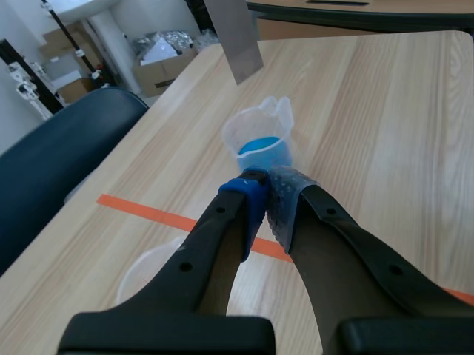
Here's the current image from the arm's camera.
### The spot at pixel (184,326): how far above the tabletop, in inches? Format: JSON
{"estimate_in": 11}

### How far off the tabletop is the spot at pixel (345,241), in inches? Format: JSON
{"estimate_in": 10}

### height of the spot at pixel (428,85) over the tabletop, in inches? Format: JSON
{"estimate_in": 0}

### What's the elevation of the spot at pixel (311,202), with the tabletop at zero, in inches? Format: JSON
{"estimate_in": 10}

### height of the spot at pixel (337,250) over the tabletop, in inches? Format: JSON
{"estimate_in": 10}

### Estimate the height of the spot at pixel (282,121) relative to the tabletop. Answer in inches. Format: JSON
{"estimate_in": 3}

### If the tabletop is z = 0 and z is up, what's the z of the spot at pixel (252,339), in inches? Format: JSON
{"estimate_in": 11}

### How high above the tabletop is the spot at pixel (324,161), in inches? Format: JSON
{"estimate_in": 0}

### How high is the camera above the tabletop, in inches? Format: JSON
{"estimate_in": 13}

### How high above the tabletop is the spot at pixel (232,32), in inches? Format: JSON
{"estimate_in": 8}

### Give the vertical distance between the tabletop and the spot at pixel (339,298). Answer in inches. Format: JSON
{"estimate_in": 10}

